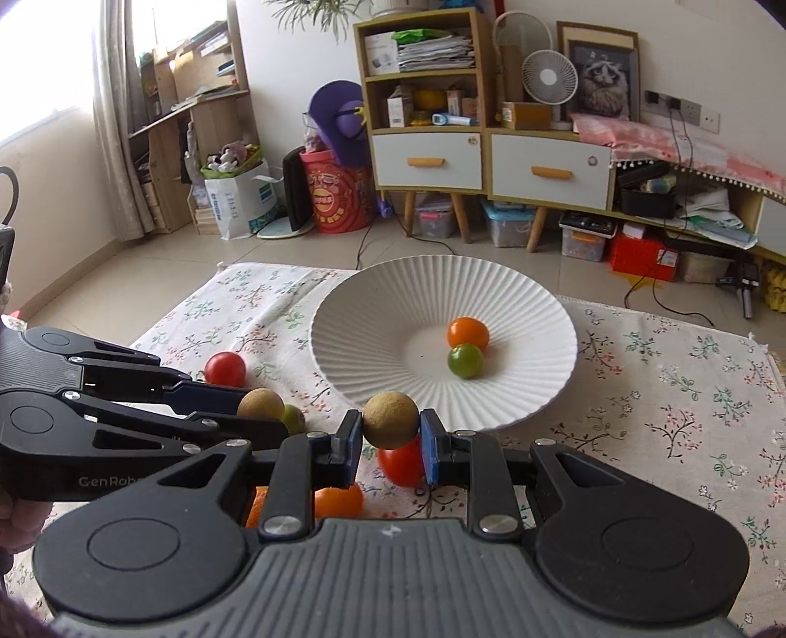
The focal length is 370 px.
Input: After releasing the orange tomato located at [465, 329], which way in the camera image should the wrist move to get to the red tomato located at [225, 368], right or left?
(a) right
(b) left
Output: b
Input: Turning the picture a quarter turn counterclockwise, is the orange tomato located at [465, 329] then above or below the red tomato located at [225, 368]?
(a) above
(b) below
Output: a
Input: If the image were rotated a full 360 degrees, which side would the floral cloth located at [678, 404] be on, left or right?
(a) right
(b) left
Output: a
